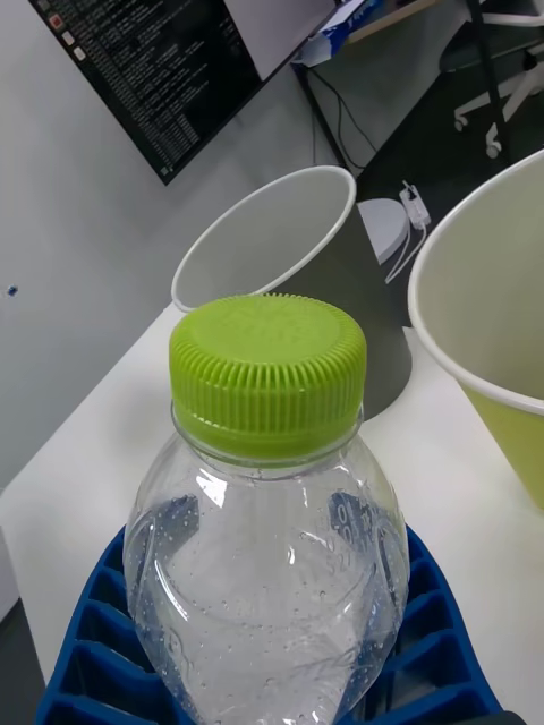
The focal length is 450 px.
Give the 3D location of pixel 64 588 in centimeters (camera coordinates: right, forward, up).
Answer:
(-27.7, 60.1, -30.4)

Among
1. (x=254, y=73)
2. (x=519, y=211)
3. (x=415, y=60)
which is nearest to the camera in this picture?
(x=519, y=211)

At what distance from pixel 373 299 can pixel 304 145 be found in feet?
6.672

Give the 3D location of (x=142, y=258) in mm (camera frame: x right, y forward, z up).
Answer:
(-499, 1779, 429)

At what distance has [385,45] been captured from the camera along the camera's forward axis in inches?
92.85

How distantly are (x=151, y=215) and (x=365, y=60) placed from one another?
1.488 meters

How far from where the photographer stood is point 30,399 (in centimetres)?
163.1

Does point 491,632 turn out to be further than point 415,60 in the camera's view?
No

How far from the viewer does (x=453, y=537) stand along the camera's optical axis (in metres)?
0.383

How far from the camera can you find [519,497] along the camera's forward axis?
374 mm

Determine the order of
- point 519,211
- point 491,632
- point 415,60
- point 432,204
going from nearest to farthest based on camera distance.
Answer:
point 519,211 → point 491,632 → point 432,204 → point 415,60

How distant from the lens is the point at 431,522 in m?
0.401

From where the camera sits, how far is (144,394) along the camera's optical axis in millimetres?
826

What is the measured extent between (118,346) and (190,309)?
148.9 centimetres

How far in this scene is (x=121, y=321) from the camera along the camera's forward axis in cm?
179.0

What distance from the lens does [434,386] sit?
49.0 centimetres

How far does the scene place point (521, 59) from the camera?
87.62 inches

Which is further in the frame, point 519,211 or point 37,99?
point 37,99

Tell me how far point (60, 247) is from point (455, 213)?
5.199 feet

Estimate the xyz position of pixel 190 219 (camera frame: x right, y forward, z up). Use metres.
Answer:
(-0.321, 1.877, 0.620)

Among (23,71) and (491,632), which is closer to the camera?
(491,632)

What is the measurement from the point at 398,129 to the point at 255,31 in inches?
52.23

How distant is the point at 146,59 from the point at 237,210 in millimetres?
1201
